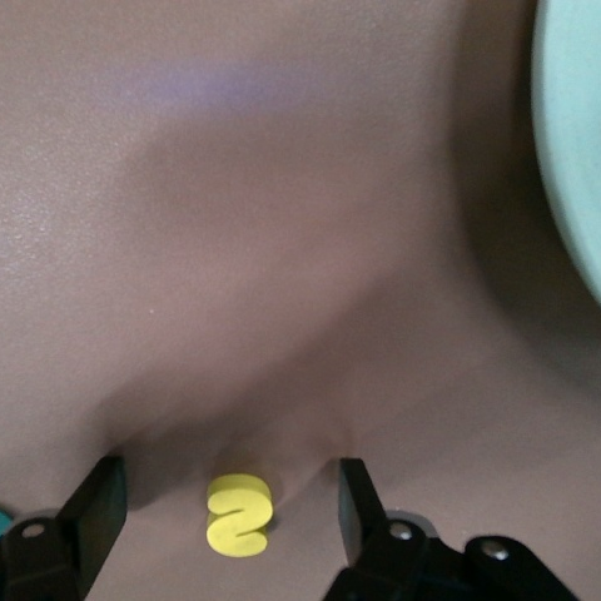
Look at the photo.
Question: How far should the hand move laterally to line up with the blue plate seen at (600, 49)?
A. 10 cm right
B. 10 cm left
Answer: A.

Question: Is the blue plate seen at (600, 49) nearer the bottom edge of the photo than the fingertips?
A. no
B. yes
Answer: A.

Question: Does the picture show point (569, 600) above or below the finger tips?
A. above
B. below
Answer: B.

